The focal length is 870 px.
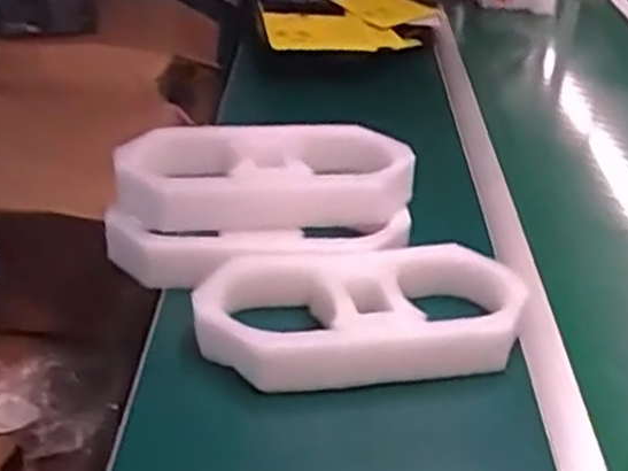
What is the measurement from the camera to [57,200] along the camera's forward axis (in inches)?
44.85

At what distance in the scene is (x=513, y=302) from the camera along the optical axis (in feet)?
2.537

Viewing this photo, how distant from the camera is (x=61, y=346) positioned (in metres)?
1.074

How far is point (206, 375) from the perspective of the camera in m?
0.754

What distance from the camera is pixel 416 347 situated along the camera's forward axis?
0.737 metres

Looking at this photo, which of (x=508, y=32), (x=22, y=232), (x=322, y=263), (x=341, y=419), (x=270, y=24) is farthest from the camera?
(x=508, y=32)

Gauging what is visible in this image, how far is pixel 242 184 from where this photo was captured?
831mm

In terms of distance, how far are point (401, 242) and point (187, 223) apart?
0.211 metres

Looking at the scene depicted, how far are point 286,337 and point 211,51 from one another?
705mm

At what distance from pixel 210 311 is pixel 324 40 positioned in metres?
0.571

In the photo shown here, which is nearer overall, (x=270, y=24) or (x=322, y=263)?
(x=322, y=263)

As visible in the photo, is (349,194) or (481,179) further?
(481,179)

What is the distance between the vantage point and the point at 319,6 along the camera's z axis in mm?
1344

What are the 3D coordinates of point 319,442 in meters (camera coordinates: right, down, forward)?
(0.005, 0.162, 0.677)

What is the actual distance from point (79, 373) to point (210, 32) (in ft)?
1.839

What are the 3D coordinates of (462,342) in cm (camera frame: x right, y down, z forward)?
(12.8, 9.3, 74.5)

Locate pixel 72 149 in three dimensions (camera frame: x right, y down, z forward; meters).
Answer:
(-0.317, -0.113, 1.155)

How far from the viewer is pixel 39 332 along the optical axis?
41.47 inches

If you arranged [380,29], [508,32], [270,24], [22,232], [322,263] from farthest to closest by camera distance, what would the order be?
[508,32] > [380,29] > [270,24] > [22,232] > [322,263]

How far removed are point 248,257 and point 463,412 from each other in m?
0.238

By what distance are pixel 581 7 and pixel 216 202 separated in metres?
1.508

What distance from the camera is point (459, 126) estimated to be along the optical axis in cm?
161.5

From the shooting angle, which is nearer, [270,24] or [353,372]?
[353,372]
